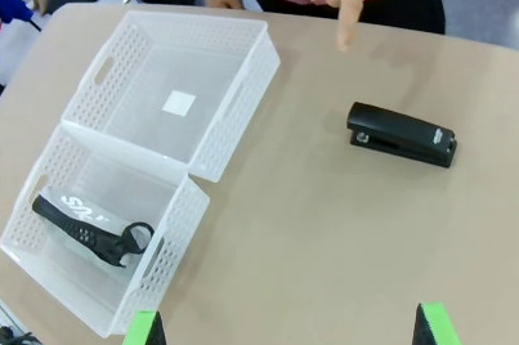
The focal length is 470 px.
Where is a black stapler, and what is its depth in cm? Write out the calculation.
Pixel: (380, 130)
Edges: (348, 121), (455, 148)
Size in pixels = sqrt((455 - 348)^2 + (148 - 121)^2) = 110 px
Actual size: about 11.6 cm
Depth = focal length * actual size / size in pixels = 470 * 11.6 / 110 = 49.6 cm
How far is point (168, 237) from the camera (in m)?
0.523
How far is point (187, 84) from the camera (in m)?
0.681
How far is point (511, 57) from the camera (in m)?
0.497
